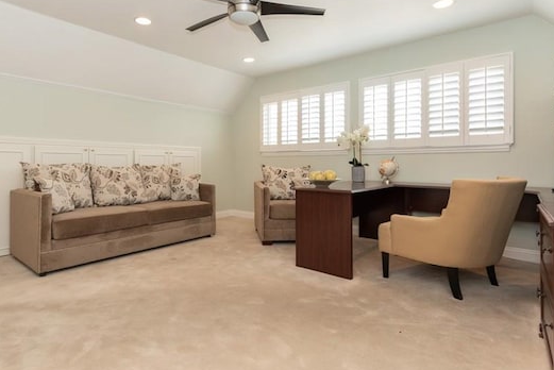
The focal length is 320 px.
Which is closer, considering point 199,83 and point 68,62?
point 68,62

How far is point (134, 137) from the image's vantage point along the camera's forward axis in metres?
4.59

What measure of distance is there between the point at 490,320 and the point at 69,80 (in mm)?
4720

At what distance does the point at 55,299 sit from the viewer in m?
2.28

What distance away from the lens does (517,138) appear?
3.52m

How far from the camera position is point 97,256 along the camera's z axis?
10.2 ft

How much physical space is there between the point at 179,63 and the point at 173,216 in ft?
7.15

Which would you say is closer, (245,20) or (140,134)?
(245,20)

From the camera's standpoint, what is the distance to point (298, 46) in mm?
4031

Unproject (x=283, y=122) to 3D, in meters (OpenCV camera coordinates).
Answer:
(0.09, -1.03, 5.29)

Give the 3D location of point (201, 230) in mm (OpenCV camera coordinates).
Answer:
(-992, 581, 4163)

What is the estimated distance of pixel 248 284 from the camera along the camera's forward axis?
268cm

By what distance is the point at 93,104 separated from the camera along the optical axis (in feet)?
13.4

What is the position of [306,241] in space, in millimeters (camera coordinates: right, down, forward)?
(271, 535, 3135)

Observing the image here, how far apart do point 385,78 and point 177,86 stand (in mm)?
2979

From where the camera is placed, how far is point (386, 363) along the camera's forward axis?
5.56ft

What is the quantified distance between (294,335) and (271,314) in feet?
0.95

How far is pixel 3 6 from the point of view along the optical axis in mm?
2675

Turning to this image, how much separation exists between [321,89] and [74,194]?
355 cm

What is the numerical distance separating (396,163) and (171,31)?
314 centimetres

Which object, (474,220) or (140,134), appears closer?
(474,220)

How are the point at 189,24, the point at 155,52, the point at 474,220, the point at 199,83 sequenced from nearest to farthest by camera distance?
the point at 474,220 < the point at 189,24 < the point at 155,52 < the point at 199,83

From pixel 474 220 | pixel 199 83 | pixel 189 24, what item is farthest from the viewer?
pixel 199 83
